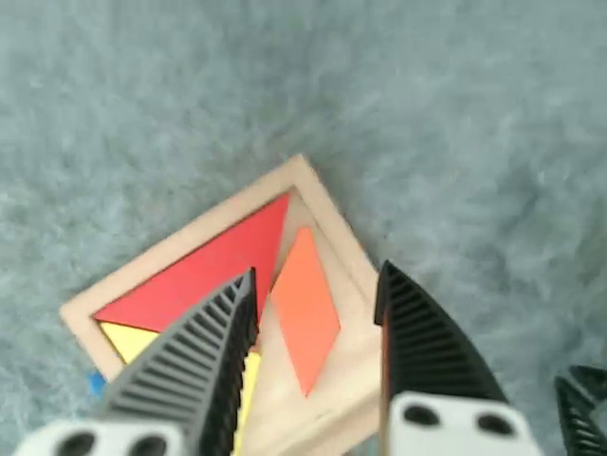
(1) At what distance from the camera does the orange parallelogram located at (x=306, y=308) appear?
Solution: 17.1 cm
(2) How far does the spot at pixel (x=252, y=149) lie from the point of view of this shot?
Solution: 16.8 cm
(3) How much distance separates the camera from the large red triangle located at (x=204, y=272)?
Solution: 16.4 cm
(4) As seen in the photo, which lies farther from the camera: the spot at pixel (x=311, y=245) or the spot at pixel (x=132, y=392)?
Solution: the spot at pixel (x=311, y=245)
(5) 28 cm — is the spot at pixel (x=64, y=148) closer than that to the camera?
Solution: yes
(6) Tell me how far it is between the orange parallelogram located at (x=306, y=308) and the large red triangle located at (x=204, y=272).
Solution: 4.2 cm
